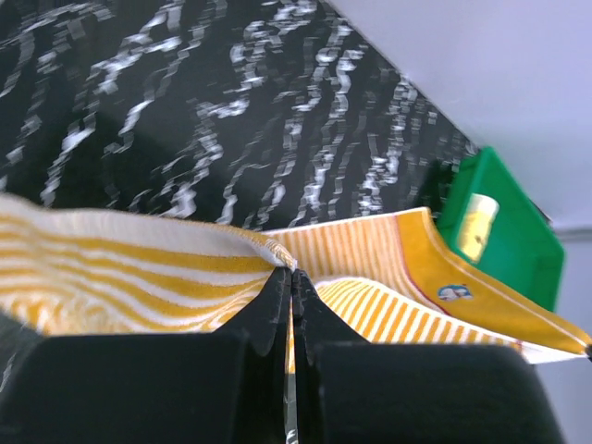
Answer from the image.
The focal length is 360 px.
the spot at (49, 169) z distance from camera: 35.2 cm
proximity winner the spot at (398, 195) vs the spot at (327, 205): the spot at (327, 205)
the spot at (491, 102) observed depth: 66.1 cm
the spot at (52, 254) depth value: 32.5 cm
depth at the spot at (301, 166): 51.7 cm
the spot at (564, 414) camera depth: 2.9 cm
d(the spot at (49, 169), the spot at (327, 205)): 34.5 cm
